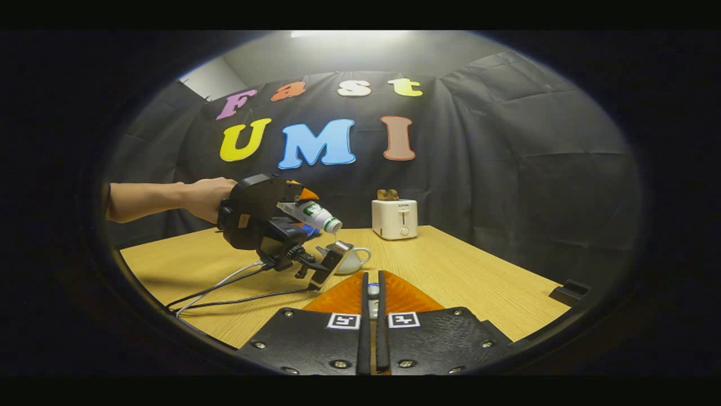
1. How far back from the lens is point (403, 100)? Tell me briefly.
Approximately 70.1 centimeters.
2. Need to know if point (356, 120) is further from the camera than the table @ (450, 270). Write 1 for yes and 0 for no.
1
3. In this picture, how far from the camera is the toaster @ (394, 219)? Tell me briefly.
Looks like 56.7 centimeters.
